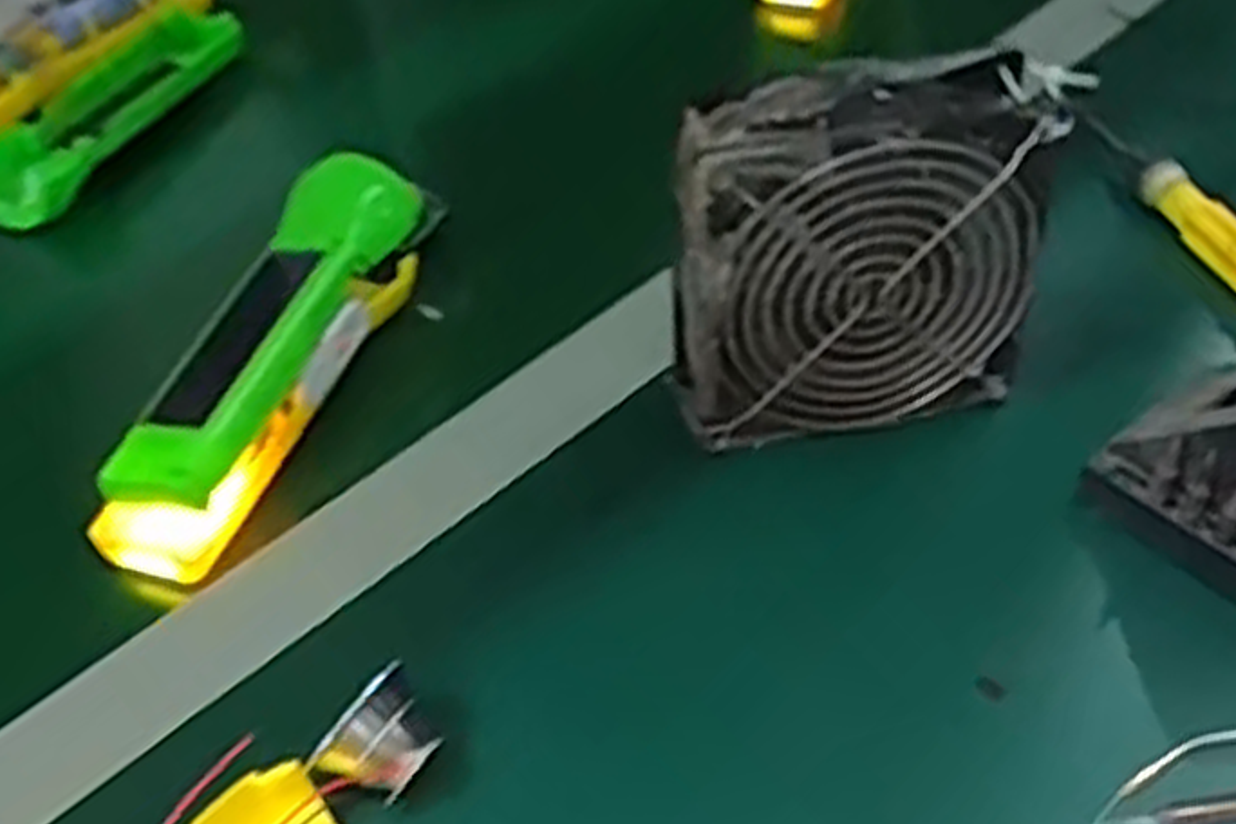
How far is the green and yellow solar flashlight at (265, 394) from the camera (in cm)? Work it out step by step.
Endpoints: (397, 173), (126, 573)
Physical size ≈ 17.7 cm
Size in the image = √((397 − 126)² + (573 − 173)²) = 483 px
Focal length ≈ 1400 px
Distance = focal length × physical size / size in the image = 1400 × 17.7 / 483 = 51.3 cm
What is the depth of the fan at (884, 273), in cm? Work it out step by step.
Endpoints: (680, 125), (1075, 125)
Physical size ≈ 13.5 cm
Size in the image = 1075 − 680 = 395 px
Distance = focal length × physical size / size in the image = 1400 × 13.5 / 395 = 47.8 cm
